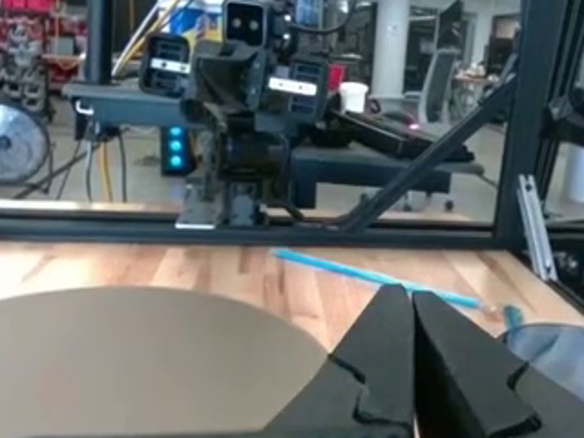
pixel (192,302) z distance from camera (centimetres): 50.1
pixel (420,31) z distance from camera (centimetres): 351.0
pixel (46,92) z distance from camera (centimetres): 331.7
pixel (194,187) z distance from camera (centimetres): 71.8
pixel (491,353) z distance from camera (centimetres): 7.6
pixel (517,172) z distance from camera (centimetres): 75.2
